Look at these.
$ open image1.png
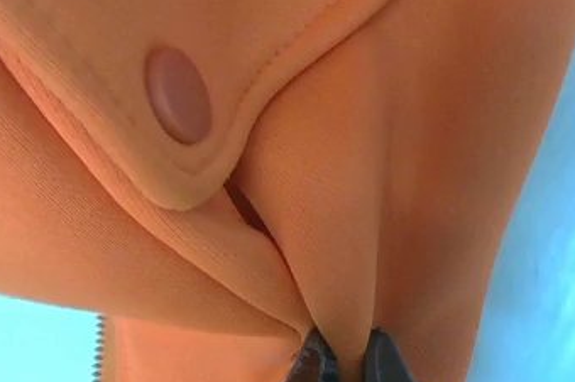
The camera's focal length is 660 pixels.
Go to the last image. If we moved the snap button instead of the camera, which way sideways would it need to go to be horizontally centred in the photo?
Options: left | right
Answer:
right
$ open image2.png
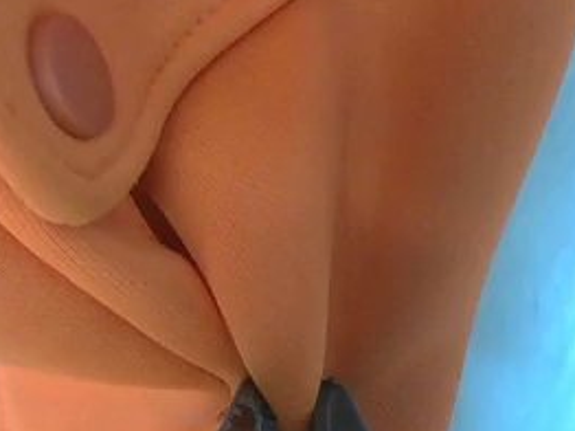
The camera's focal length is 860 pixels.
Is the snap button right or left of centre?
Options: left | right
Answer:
left
